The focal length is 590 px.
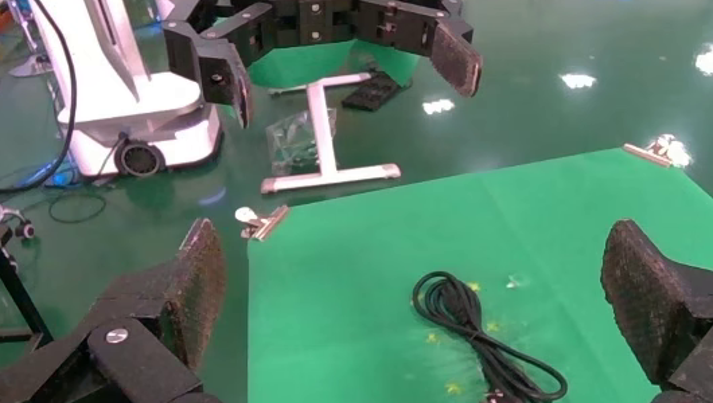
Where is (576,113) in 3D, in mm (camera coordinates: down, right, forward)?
(-154, 384, 1011)

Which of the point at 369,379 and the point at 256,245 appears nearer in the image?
the point at 369,379

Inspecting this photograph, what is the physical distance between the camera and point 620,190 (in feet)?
2.608

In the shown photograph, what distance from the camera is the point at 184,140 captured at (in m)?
1.001

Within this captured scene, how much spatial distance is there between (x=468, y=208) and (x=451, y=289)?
17.6 centimetres

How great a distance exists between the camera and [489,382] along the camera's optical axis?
0.539m

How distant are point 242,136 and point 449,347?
1.994 feet

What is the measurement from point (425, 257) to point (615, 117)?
50.3 cm

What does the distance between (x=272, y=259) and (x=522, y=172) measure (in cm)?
38.7

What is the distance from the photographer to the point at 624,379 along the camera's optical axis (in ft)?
1.765

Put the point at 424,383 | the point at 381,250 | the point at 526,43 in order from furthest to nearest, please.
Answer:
the point at 526,43, the point at 381,250, the point at 424,383

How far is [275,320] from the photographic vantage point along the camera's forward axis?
0.636m

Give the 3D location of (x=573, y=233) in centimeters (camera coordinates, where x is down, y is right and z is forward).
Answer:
(3.9, 27.1, 72.4)

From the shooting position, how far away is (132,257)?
0.790 meters

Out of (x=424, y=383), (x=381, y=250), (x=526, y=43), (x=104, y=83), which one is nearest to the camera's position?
(x=424, y=383)

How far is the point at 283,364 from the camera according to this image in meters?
0.582

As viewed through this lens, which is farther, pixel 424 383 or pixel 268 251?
pixel 268 251

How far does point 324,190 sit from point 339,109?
26.4 centimetres

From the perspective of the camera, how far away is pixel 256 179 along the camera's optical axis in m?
0.918

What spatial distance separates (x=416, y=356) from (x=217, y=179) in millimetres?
488

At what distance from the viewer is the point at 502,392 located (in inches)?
20.55

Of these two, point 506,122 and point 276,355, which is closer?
point 276,355

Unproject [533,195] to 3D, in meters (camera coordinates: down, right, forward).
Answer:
(-0.008, 0.244, 0.803)
